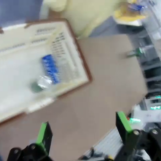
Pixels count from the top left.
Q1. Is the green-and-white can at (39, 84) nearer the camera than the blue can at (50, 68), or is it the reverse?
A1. green-and-white can

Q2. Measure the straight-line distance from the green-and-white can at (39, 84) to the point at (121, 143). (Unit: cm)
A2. 89.0

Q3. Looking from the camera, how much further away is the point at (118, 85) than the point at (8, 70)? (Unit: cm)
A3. 37.6

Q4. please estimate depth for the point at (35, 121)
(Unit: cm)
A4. 46.9

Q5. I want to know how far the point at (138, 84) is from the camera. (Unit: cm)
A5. 97.1

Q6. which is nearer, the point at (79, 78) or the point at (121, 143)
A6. point at (79, 78)

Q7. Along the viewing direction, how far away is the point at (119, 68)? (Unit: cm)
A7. 85.6

